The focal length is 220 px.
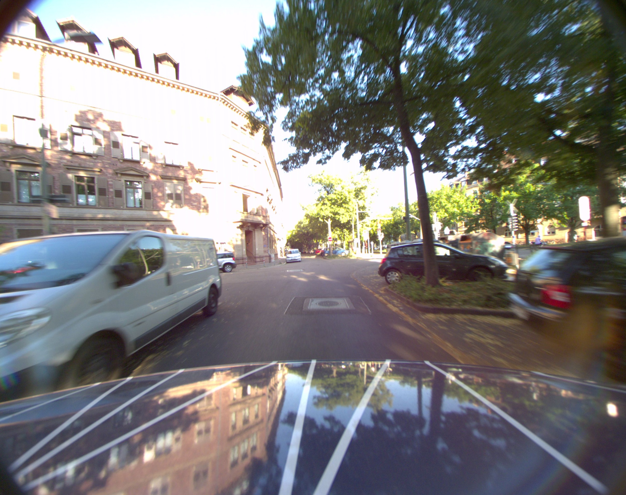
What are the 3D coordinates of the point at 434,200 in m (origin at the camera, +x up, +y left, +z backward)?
(8.72, -20.98, -38.45)

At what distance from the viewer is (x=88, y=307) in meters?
2.36

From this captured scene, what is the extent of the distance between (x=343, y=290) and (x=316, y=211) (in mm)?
23883

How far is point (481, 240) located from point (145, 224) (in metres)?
23.8

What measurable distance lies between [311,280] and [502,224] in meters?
62.3

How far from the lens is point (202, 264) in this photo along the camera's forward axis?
508cm

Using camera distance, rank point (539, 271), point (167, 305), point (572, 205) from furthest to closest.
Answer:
point (572, 205)
point (167, 305)
point (539, 271)

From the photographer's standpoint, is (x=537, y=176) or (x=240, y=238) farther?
(x=240, y=238)

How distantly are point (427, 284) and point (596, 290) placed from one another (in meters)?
3.47

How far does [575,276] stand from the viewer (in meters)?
2.44

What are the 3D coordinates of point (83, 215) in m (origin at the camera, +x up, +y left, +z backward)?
(2.52, 17.13, -16.35)

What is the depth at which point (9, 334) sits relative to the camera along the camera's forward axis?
1826mm

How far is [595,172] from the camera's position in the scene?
256 inches

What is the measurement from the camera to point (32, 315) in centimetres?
201

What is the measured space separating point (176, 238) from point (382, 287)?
60.8ft

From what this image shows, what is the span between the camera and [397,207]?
62246 millimetres

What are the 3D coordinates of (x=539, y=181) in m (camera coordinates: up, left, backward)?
(2.21, -7.24, -7.07)

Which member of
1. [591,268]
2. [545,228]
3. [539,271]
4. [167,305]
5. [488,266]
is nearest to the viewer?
[591,268]

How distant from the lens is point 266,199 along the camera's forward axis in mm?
27346

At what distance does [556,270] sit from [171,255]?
5840 millimetres

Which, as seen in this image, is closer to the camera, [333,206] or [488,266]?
[488,266]

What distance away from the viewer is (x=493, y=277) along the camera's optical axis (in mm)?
6568

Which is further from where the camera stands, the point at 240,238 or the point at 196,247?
the point at 240,238
